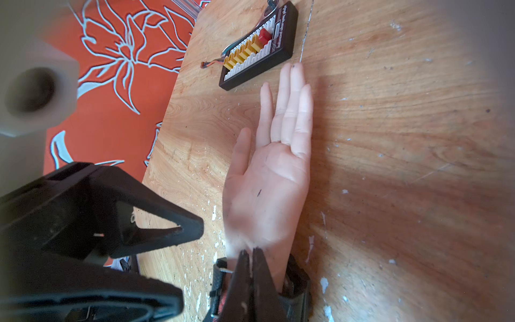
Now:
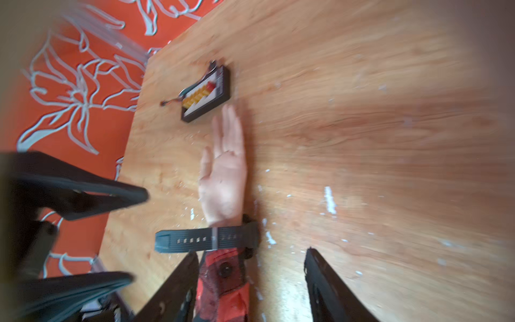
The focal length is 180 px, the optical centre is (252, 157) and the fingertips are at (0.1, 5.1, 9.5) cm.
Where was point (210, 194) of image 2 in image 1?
[239, 210]
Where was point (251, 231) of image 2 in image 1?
[301, 309]
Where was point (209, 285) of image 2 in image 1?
out of view
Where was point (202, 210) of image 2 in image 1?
[222, 221]
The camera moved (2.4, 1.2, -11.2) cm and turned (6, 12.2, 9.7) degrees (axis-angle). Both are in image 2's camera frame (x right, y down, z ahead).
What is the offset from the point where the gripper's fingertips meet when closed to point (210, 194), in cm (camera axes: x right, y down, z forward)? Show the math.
Match in image 1: (239, 210)
Lens distortion: small
Without the rotation = (239, 210) rotated by (-6, -12.2, -9.7) degrees = (210, 238)
Shift in y = 238 − 194 = 44 px
Pixels from centre = 238 − 157 = 81 px
Depth = (focal length × move down − pixels from centre × move ahead) ÷ shift = (180 × 1.2 − 81 × (-11.2)) ÷ 44 = (216 − (-907.2)) ÷ 44 = 1123.2 ÷ 44 = 25.5 cm
Right of the camera ≈ -5.8 cm
Down from the camera ≈ 4.9 cm
Offset = (right, down, depth) − fingertips = (-5.8, 4.9, 25.5) − (0.1, 5.1, 9.5) = (-5.9, -0.2, 16.0) cm
If I closed now, would that point be between the fingertips? no
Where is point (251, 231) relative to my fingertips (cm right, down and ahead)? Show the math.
Match in image 1: (301, 309)
Lens distortion: small
Without the rotation = (301, 309) rotated by (-6, -12.2, -9.7) degrees = (292, 327)
Shift in y = 327 − 231 = 96 px
Pixels from centre = 327 − 157 = 170 px
Depth = (focal length × move down − pixels from centre × move ahead) ÷ shift = (180 × 1.2 − 170 × (-11.2)) ÷ 96 = (216 − (-1904)) ÷ 96 = 2120 ÷ 96 = 22.1 cm
Right of the camera ≈ -0.1 cm
Down from the camera ≈ 8.5 cm
Offset = (right, down, depth) − fingertips = (-0.1, 8.5, 22.1) − (0.1, 5.1, 9.5) = (-0.2, 3.4, 12.6) cm
If I closed now, would that point be between the fingertips? no
